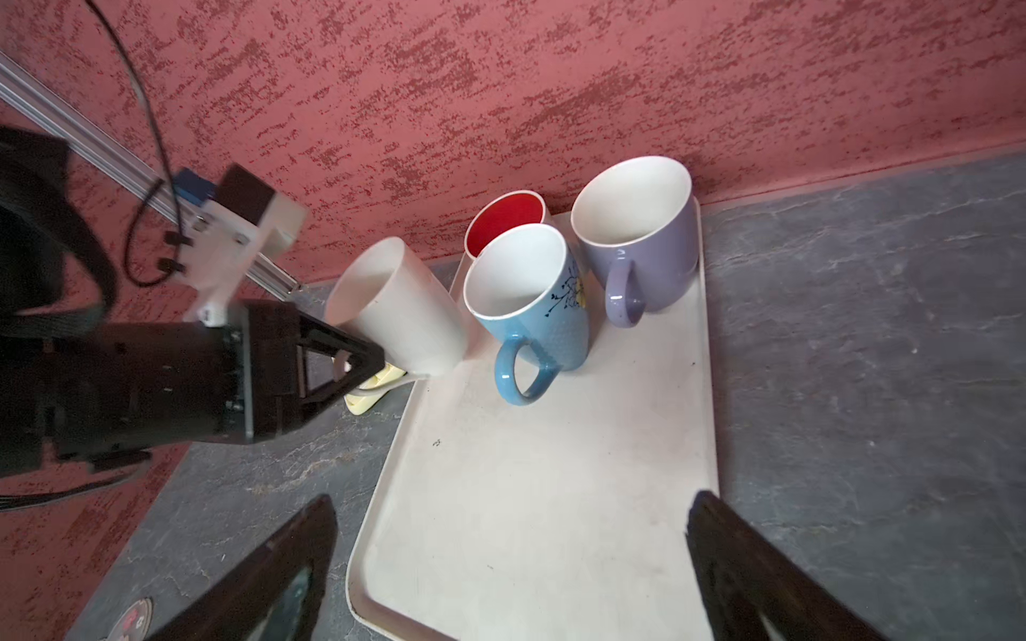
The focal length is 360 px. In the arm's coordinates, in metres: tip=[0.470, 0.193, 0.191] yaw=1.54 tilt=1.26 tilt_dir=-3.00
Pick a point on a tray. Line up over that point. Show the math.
Tray: at (556, 421)
Where the gripper would land: (646, 596)
Error right in the image ≈ -0.041 m
Error up in the image ≈ 0.110 m
Image right, in the arm's axes = (cos(yaw), sin(yaw)) = (cos(1.54), sin(1.54)) = (0.031, 1.000)
Image up, in the arm's axes = (-sin(yaw), cos(yaw)) = (-1.000, 0.031)
Move = error right × image right + error up × image up = -0.041 × (0.031, 1.000) + 0.110 × (-1.000, 0.031) = (-0.111, -0.038) m
New position = tip + move = (0.470, 0.193) + (-0.111, -0.038) = (0.359, 0.155) m
Distance to move = √((-0.111)² + (-0.038)²) = 0.117 m
Lined up before moving (within 0.02 m)? 0.117 ≥ 0.02, so no
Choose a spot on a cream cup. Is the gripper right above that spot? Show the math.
Cream cup: at (390, 311)
Where the gripper would land: (646, 596)
Error right in the image ≈ -0.117 m
Error up in the image ≈ 0.155 m
Image right, in the arm's axes = (cos(yaw), sin(yaw)) = (cos(1.54), sin(1.54)) = (0.031, 1.000)
Image up, in the arm's axes = (-sin(yaw), cos(yaw)) = (-1.000, 0.031)
Move = error right × image right + error up × image up = -0.117 × (0.031, 1.000) + 0.155 × (-1.000, 0.031) = (-0.159, -0.112) m
New position = tip + move = (0.470, 0.193) + (-0.159, -0.112) = (0.311, 0.081) m
Distance to move = √((-0.159)² + (-0.112)²) = 0.194 m
Lined up (within 0.02 m)? 0.194 ≥ 0.02, so no
